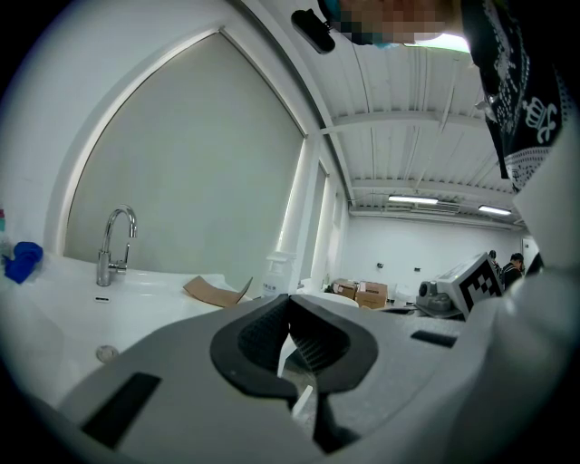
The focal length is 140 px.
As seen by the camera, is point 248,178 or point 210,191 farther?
point 248,178

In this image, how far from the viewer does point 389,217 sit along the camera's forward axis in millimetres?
3802

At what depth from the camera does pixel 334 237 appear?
3.264 metres

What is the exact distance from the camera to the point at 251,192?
1082 millimetres

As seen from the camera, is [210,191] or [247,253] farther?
[247,253]

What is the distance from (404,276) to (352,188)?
10.154 feet

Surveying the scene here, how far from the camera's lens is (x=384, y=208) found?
12.374ft

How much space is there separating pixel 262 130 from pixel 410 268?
16.222 feet

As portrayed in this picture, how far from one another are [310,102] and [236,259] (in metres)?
2.085

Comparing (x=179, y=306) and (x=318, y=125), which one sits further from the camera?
(x=318, y=125)

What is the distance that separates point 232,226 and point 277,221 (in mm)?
576

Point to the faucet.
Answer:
(103,268)

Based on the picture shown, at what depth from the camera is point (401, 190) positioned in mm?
2767

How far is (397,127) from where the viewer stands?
56.66 inches

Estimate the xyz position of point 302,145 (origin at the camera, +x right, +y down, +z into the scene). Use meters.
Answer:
(0.182, -1.167, 1.726)

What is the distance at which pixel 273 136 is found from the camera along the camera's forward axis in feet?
3.987

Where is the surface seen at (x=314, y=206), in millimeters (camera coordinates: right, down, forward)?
(416, -383, 2249)

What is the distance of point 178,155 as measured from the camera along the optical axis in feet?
1.861
